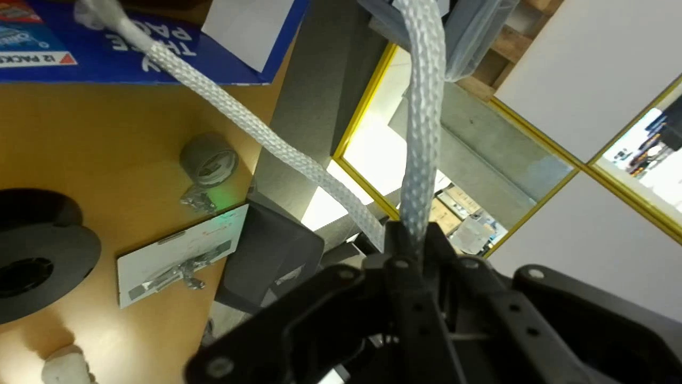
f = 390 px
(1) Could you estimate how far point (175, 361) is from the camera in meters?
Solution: 1.38 m
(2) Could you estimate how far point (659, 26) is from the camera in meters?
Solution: 1.81 m
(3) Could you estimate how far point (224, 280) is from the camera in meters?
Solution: 1.22 m
